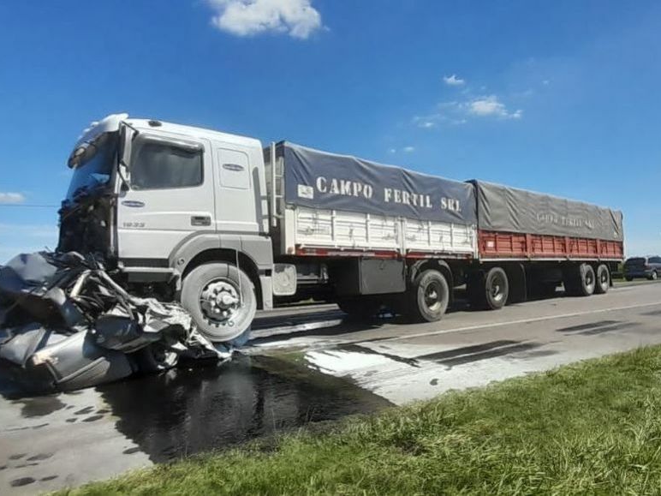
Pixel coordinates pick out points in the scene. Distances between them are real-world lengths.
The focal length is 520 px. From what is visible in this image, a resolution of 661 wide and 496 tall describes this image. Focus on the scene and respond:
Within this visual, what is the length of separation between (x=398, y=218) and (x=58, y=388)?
275 inches

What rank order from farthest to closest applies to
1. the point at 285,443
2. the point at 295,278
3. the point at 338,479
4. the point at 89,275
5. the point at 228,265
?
1. the point at 295,278
2. the point at 228,265
3. the point at 89,275
4. the point at 285,443
5. the point at 338,479

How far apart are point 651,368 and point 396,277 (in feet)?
17.2

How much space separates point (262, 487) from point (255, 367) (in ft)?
12.9

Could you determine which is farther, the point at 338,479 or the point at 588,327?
the point at 588,327

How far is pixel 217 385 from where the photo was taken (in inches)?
235

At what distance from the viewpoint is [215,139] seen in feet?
24.7

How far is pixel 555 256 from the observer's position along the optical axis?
16.4 meters

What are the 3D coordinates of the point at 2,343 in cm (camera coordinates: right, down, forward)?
(-367, 106, 581)

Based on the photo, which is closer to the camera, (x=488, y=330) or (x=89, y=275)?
(x=89, y=275)

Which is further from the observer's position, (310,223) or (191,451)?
(310,223)

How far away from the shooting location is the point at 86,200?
6.83m

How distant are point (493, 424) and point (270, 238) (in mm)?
4830

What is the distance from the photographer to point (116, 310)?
5998 millimetres

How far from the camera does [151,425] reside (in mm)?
4517

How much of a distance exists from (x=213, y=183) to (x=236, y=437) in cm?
412

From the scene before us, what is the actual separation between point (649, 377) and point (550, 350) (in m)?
2.27

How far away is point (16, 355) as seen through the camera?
5.58 meters

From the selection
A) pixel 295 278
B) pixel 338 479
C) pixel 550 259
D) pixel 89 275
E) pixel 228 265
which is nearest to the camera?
pixel 338 479

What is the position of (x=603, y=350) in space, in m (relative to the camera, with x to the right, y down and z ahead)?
(3.92, 1.48, 7.40)

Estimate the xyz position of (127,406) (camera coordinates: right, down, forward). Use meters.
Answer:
(-2.01, 1.56, 5.11)

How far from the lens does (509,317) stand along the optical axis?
39.0ft

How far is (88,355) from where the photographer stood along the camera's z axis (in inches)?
224
